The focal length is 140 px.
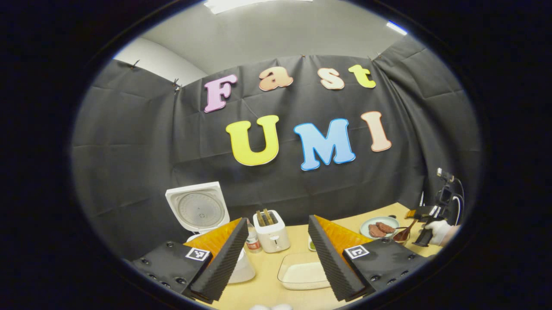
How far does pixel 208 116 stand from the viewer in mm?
930

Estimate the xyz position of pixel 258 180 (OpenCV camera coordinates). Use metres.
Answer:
(-0.106, 0.176, 0.871)

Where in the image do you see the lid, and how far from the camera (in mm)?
(196, 210), 508 mm

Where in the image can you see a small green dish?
(311, 246)

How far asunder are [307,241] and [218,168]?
771mm

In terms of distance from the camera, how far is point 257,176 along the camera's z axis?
0.873m

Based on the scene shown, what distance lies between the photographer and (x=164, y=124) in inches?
32.70

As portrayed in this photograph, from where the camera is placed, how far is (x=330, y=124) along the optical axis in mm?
823

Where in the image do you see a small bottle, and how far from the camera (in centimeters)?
(252, 243), 53.6 centimeters

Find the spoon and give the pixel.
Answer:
[404, 234]

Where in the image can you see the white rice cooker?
(243, 269)

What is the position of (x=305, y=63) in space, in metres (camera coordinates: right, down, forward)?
(0.243, -0.862, 0.864)

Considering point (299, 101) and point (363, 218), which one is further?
point (299, 101)

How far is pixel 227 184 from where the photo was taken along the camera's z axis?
2.912 ft

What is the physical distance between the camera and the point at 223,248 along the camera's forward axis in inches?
3.09

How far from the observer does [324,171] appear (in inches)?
32.32

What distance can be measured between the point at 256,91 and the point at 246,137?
0.400 m

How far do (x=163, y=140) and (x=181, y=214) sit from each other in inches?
28.59

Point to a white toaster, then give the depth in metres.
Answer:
(270,232), 0.514 metres

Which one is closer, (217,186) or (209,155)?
(217,186)

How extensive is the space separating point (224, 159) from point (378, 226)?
105.4cm

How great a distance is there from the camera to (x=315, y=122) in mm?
845

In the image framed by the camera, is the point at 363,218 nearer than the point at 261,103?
Yes
